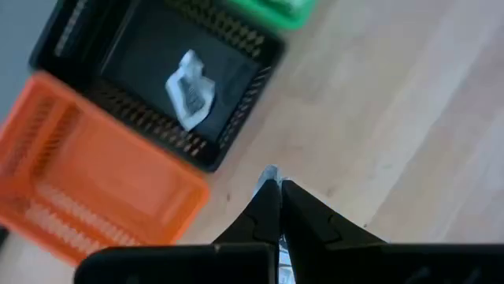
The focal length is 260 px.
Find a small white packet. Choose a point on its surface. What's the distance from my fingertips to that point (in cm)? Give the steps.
Where the fingertips would meet: at (277, 189), depth: about 11.0 cm
Small white packet: at (190, 87), depth: about 22.2 cm
Ahead = object depth - fingertip depth = 22.2 - 11.0 = 11.2 cm
Right of the fingertips: about -6.6 cm
Down from the fingertips: about -6.9 cm
Straight-line distance = sqrt(ahead^2 + right^2 + down^2) = sqrt(11.2^2 + (-6.6)^2 + (-6.9)^2) = 14.7 cm
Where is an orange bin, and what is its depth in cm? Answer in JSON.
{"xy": [98, 192], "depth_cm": 24.3}
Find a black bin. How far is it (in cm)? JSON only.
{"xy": [114, 43], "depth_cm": 22.7}
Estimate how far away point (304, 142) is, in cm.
23.9
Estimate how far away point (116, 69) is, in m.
0.23
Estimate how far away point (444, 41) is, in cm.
22.9
